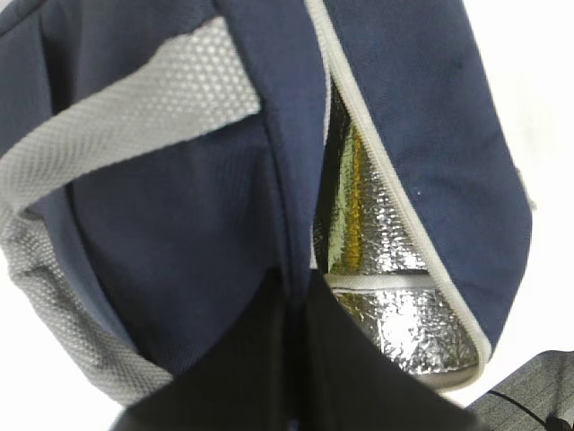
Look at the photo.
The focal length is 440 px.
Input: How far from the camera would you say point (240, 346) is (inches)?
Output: Approximately 3.1 in.
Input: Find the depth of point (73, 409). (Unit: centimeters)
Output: Approximately 26.2 cm.
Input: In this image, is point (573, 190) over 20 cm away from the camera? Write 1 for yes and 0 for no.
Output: 1
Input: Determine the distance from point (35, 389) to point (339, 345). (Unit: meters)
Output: Approximately 0.247 m.
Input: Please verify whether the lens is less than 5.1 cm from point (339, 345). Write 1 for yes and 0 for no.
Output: 0
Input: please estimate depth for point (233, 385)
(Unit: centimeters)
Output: Approximately 6.5 cm.
